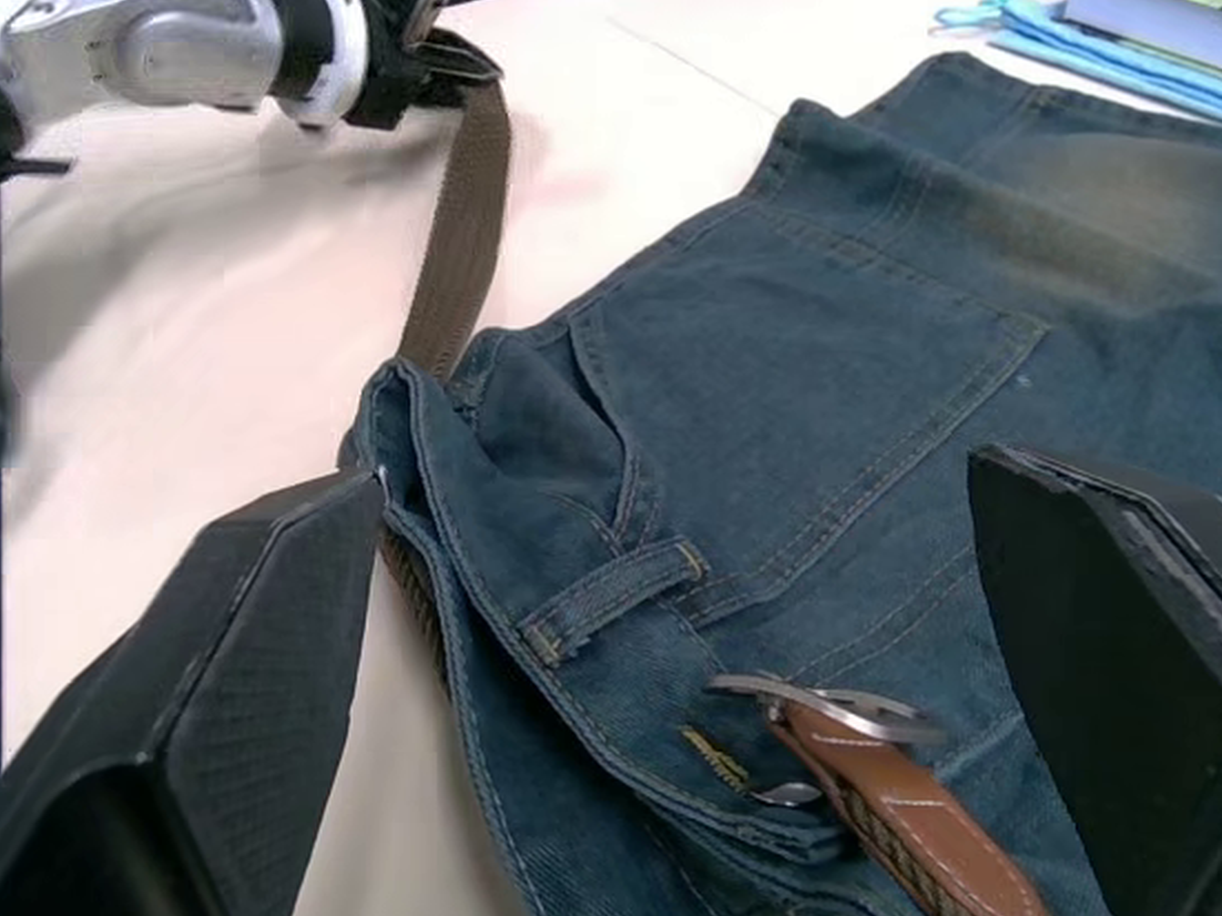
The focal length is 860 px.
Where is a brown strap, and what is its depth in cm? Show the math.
Pixel: (912, 826)
Endpoints: (897, 877), (966, 812)
Apparent size = √((966 - 897)² + (877 - 812)²) = 95 px
Actual size ≈ 1.7 cm
Depth = focal length × actual size / apparent size = 860 × 1.7 / 95 = 15.4 cm
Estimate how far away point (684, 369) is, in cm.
31.6
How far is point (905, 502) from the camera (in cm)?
26.6
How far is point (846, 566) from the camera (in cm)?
24.9
